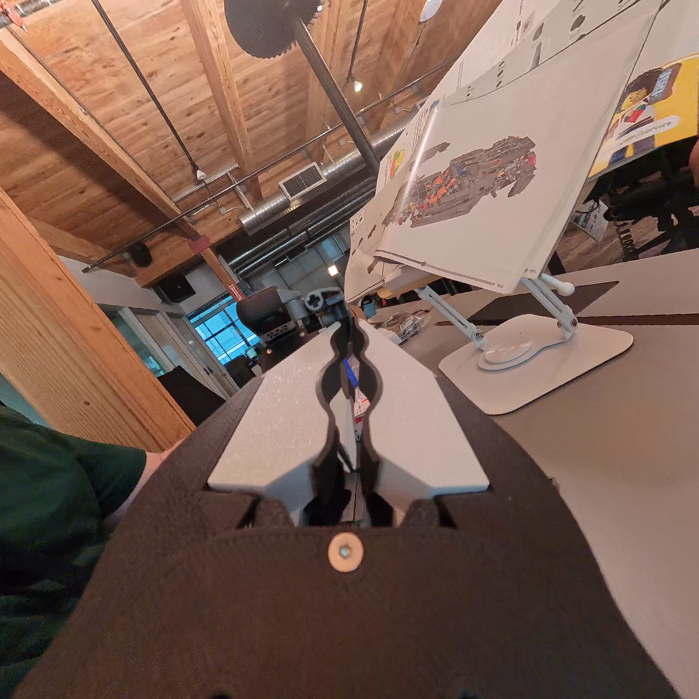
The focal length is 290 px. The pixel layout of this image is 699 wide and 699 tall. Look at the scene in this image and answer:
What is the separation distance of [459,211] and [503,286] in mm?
103

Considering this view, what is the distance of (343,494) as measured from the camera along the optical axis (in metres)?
0.292

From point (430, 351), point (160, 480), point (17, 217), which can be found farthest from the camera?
point (17, 217)

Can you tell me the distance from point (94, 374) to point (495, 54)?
0.909 metres

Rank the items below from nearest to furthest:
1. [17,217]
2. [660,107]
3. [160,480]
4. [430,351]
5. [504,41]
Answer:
[160,480], [660,107], [504,41], [430,351], [17,217]

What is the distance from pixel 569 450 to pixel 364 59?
217.33 inches

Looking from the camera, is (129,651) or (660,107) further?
(660,107)

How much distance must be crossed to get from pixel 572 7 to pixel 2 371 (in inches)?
42.35

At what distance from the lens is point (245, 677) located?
1.48 inches

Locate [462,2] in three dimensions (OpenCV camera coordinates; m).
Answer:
(1.494, -4.583, 3.876)

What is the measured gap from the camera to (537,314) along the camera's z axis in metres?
0.471

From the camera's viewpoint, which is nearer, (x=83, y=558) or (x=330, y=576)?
(x=330, y=576)

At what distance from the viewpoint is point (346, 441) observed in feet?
0.886

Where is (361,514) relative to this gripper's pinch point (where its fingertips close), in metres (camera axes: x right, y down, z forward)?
(0.011, 0.171, 0.125)

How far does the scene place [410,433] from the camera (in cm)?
7.6

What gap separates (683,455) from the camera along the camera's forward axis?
0.182m

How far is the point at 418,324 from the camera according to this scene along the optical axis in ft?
2.483

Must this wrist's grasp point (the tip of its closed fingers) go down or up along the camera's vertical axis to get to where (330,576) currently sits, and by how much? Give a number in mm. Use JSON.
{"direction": "down", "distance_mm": 51}

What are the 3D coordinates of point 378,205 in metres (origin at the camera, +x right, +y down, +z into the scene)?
(0.053, -0.262, 0.534)

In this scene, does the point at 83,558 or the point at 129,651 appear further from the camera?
the point at 83,558

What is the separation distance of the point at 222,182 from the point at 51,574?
5383mm

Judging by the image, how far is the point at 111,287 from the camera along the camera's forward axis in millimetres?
4025

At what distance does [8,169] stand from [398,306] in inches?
147.33

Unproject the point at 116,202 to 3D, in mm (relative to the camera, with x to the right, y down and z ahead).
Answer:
(-2919, -1842, 3677)

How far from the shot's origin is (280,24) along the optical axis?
41.93 inches

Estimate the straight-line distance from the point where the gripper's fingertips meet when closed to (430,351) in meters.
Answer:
0.478

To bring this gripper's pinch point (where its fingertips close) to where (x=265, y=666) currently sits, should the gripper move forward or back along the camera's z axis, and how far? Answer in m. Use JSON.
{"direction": "back", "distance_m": 0.114}
